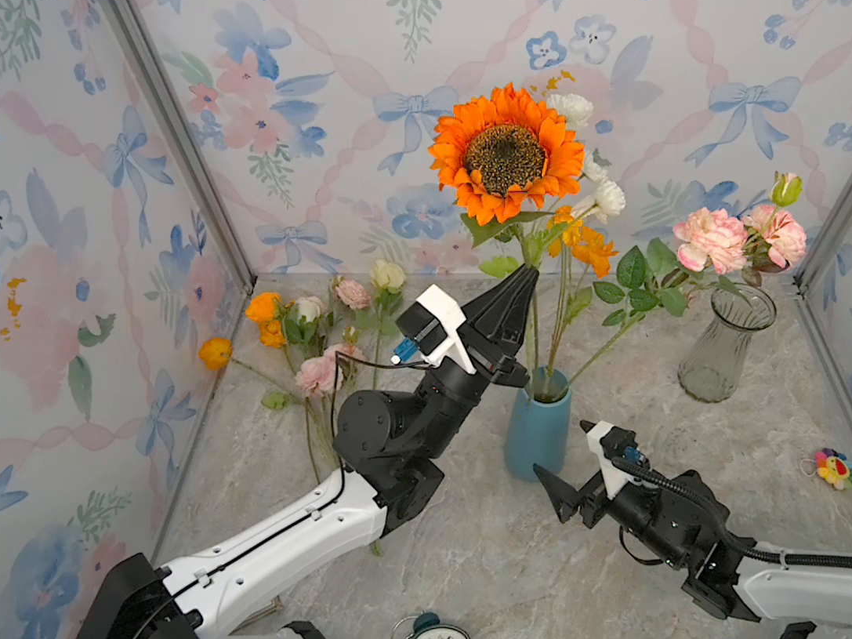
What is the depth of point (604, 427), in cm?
68.5
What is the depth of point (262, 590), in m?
0.453
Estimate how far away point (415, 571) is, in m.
0.859
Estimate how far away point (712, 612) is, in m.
0.649
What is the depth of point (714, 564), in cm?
65.8
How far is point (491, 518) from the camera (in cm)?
90.9
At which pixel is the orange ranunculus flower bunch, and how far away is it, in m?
(262, 306), 1.118 m
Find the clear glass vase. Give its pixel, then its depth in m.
(709, 368), 1.065 m
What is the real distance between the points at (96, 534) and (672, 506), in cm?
76.1
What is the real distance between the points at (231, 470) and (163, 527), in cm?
13.9
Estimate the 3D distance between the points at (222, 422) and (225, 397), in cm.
4.9
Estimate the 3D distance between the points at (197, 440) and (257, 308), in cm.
26.2
